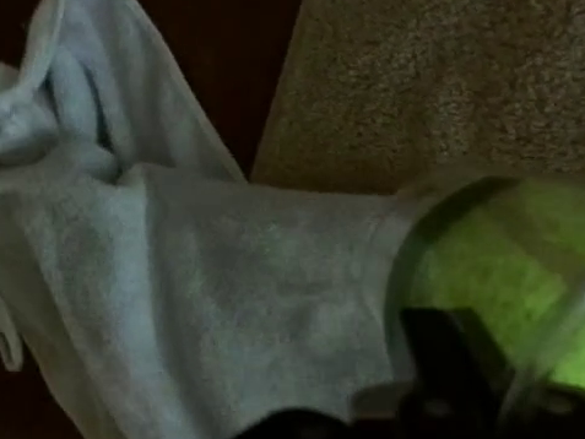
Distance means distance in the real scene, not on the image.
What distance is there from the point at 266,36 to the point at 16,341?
0.26 meters

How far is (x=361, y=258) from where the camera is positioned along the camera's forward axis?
384 mm

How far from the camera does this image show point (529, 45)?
13.19 inches

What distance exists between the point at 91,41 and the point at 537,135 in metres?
0.23

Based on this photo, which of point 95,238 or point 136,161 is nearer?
point 95,238

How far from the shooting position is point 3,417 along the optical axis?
606 millimetres

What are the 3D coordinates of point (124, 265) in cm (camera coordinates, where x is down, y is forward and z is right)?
(2.2, 42.6, -8.0)

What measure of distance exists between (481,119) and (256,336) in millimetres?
151

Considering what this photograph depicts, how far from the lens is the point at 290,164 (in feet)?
1.36

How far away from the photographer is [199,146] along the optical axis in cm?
44.0

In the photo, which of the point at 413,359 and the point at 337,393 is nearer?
the point at 413,359

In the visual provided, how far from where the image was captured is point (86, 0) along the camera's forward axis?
0.44m

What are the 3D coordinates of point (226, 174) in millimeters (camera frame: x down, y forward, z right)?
(-21, 434, -32)

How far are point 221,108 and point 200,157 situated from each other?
0.03 metres

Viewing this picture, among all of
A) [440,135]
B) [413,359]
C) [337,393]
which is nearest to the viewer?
[413,359]

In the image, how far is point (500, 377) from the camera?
139mm

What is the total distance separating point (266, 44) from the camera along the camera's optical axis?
408mm

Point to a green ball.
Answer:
(554, 277)
